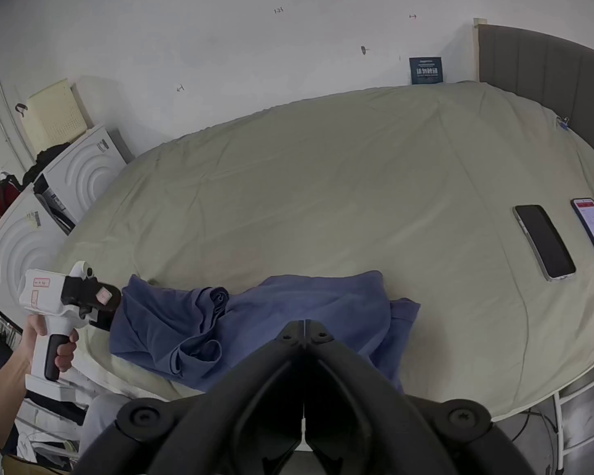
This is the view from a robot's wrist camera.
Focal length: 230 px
Of pixel (430, 368) and pixel (153, 172), nearest the camera position is pixel (430, 368).
The image puts pixel (269, 56) at a depth of 89 centimeters.
The distance of pixel (220, 160) from pixel (153, 172) is about 39 centimeters.
Between pixel (269, 56) and pixel (457, 61), the distance is 96 centimeters.
Judging by eye, pixel (249, 210) is 44 centimeters from the camera.
The distance from pixel (416, 48) to pixel (249, 210) is 112 centimeters.
The distance from the camera to pixel (416, 48) comes out to 76 centimeters.
The distance from the camera to pixel (220, 160) comes out to 66 centimeters.
